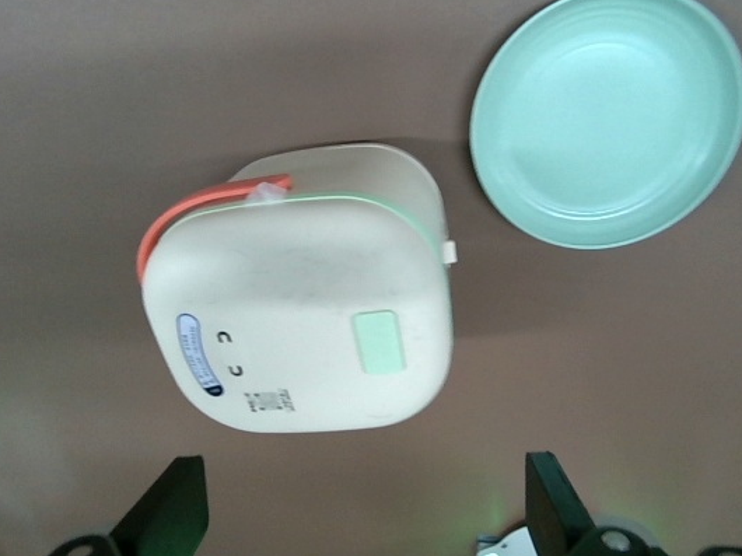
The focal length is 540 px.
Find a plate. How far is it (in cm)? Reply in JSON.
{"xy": [608, 115], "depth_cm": 41.7}
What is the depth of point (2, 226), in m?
0.522
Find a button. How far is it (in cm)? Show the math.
Location: (382, 342)
Endpoints: (357, 346), (400, 339)
Span in pixels = sqrt((400 - 357)**2 + (346 - 339)**2) = 44 px
Actual span ~ 2.6 cm
Depth = focal length * actual span / span in pixels = 540 * 2.6 / 44 = 31.9 cm
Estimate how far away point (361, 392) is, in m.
0.337
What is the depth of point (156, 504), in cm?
11.2
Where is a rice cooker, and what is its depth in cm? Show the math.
Location: (303, 299)
Endpoints: (146, 312), (446, 275)
Span in pixels = sqrt((446 - 146)**2 + (312 - 275)**2) = 302 px
Actual span ~ 18.5 cm
Depth = focal length * actual span / span in pixels = 540 * 18.5 / 302 = 33.1 cm
